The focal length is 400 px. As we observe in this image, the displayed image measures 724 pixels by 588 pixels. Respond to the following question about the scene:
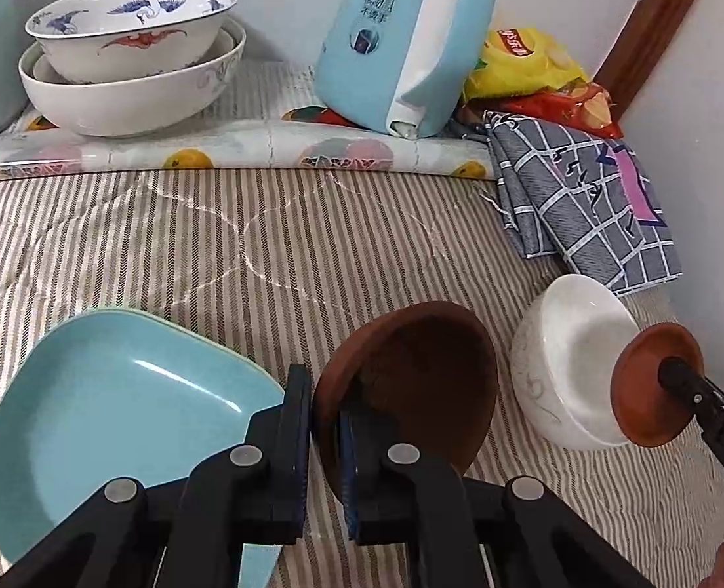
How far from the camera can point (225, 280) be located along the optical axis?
24.3cm

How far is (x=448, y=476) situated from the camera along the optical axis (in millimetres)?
72

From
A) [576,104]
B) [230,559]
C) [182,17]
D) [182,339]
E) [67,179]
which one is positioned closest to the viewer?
[230,559]

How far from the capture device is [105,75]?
20.1 centimetres

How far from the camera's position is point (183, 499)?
0.202 ft

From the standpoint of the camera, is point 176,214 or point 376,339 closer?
point 376,339

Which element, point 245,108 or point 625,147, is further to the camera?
point 625,147

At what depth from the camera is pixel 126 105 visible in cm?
21.2

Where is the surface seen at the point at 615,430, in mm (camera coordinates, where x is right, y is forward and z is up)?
(173, 222, -93)

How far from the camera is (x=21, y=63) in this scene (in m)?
0.186

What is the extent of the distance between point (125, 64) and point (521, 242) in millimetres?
347

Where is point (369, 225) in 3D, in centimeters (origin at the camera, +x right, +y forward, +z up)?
(0.6, 30.3, 5.2)

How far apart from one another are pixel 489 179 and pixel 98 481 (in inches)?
15.42

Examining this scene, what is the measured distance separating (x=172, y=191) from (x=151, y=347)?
0.136 meters

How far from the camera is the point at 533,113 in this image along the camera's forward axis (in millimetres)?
411

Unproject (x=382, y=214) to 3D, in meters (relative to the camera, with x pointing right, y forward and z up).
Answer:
(0.016, 0.313, 0.063)

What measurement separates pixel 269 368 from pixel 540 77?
16.68 inches

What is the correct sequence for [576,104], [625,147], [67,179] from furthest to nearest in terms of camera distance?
[625,147] → [576,104] → [67,179]

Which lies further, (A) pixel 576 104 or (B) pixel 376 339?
(A) pixel 576 104

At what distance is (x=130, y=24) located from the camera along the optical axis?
0.276 m

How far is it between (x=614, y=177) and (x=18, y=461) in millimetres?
550

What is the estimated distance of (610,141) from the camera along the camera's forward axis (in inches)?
16.61

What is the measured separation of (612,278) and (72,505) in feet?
1.282
